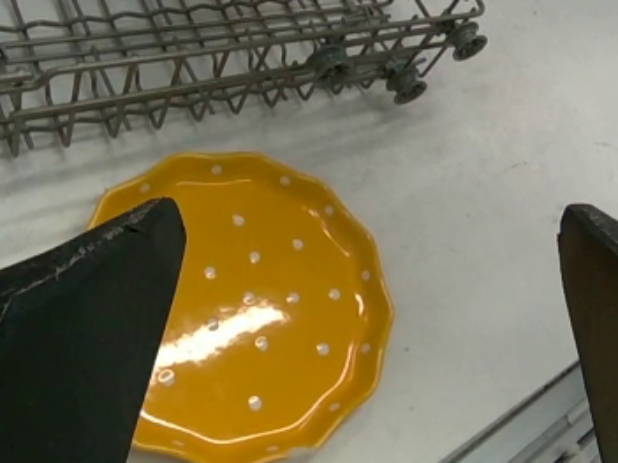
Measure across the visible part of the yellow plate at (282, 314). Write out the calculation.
Real size ≈ 18.7 cm
Edge pixels: (218, 156), (279, 456)
Size in pixels = sqrt((279 - 218)^2 + (456 - 156)^2) = 306 px
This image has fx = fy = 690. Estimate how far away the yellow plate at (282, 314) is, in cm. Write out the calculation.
Depth = focal length * real size / size in pixels = 690 * 18.7 / 306 = 42.2 cm
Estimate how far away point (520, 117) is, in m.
0.632
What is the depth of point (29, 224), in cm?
40.1
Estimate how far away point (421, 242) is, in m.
0.513
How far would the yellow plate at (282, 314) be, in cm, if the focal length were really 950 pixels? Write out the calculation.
Depth = focal length * real size / size in pixels = 950 * 18.7 / 306 = 58.1 cm
